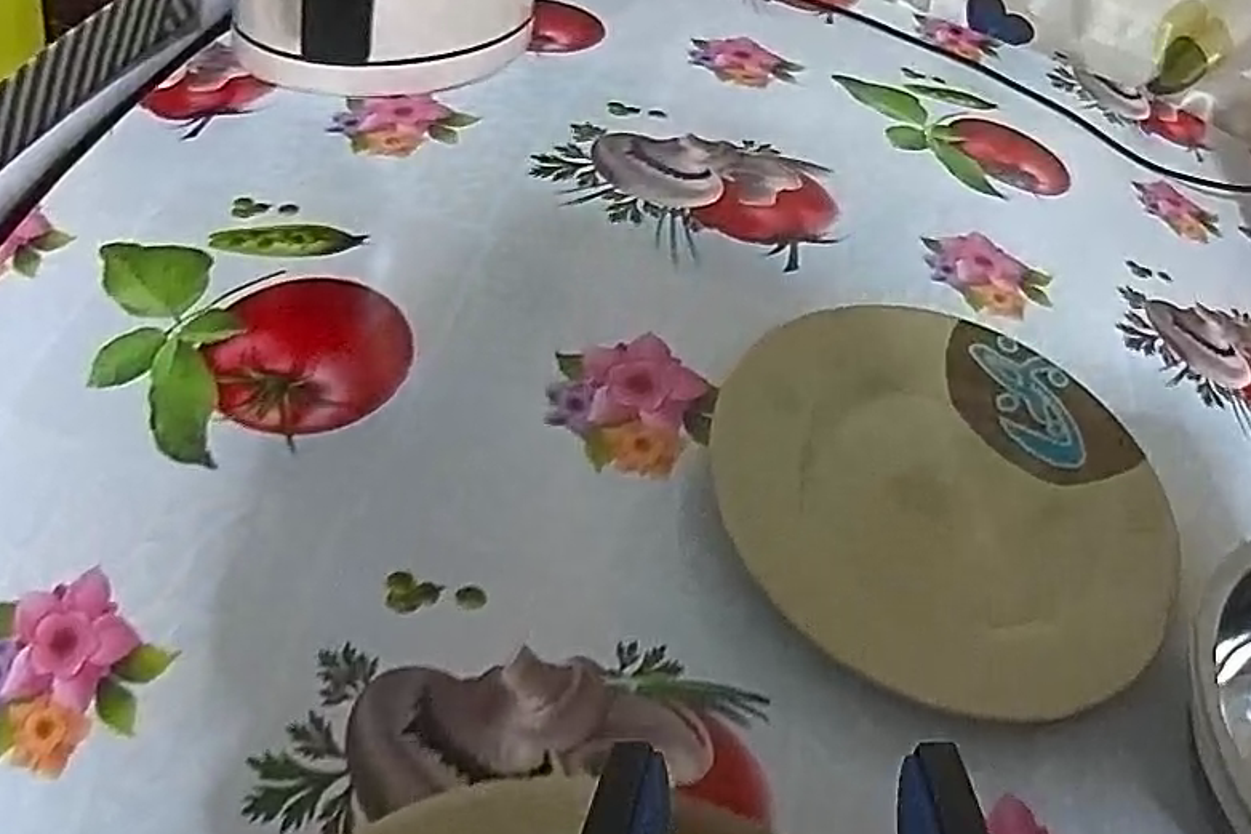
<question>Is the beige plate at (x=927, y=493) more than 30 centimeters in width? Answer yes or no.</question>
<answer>no</answer>
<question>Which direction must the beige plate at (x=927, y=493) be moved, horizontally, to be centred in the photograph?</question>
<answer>left</answer>
